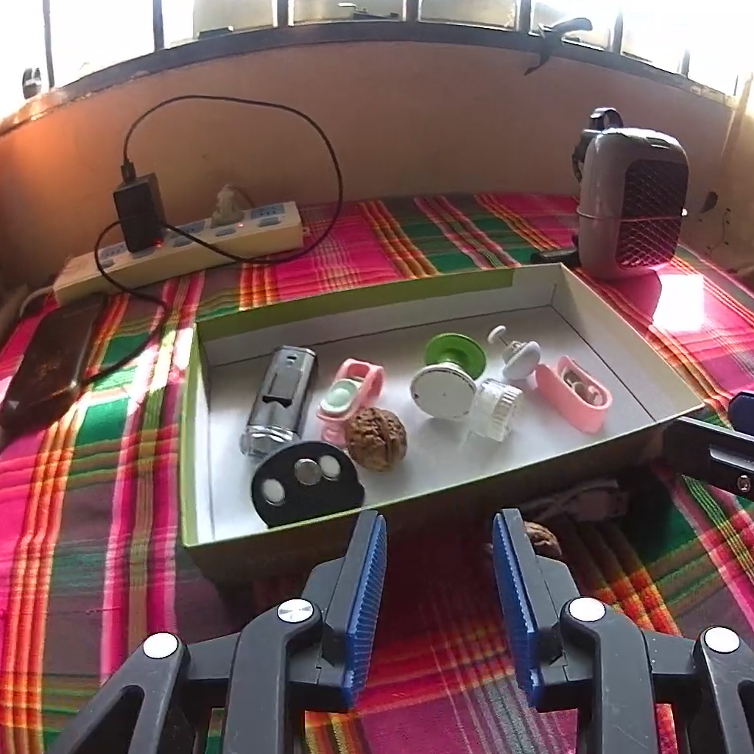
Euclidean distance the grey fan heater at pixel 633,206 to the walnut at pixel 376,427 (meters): 0.272
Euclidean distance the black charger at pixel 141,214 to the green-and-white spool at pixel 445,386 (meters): 0.333
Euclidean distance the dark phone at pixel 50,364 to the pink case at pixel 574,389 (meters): 0.353
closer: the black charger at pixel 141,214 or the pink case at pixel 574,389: pink case
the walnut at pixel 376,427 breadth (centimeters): 2.8
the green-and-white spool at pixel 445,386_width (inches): 1.0
